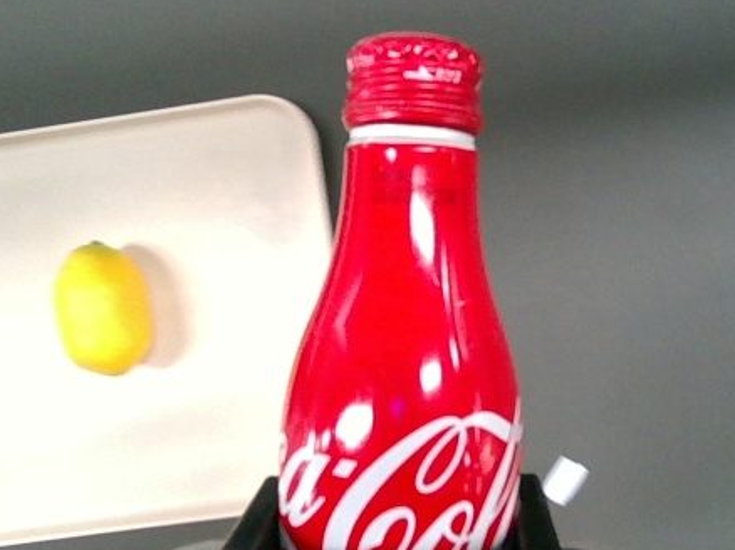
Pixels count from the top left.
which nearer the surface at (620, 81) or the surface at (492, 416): The surface at (492, 416).
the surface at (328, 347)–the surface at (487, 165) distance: 31 centimetres.
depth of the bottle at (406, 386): 11 centimetres.
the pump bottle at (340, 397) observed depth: No pump bottle in this image.
